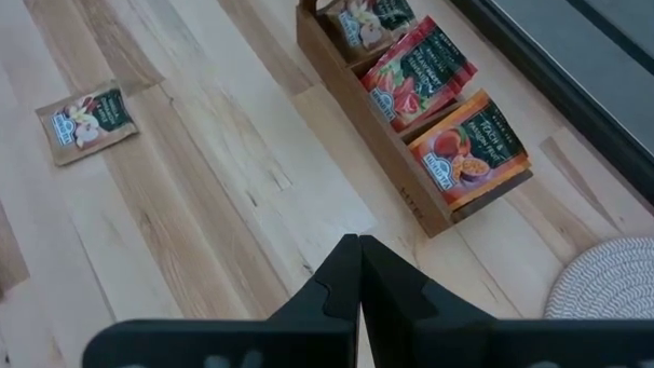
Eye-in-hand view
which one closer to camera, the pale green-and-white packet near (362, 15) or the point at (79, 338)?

The point at (79, 338)

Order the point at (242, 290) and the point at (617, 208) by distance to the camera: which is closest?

The point at (242, 290)

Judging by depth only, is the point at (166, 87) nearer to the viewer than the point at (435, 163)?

No

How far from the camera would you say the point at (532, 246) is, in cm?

Roughly 30.9 cm

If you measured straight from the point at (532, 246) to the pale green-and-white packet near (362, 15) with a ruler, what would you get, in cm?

Roughly 25.9 cm

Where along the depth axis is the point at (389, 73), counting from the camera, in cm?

Roughly 30.4 cm

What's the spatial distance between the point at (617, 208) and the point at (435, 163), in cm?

Roughly 19.5 cm

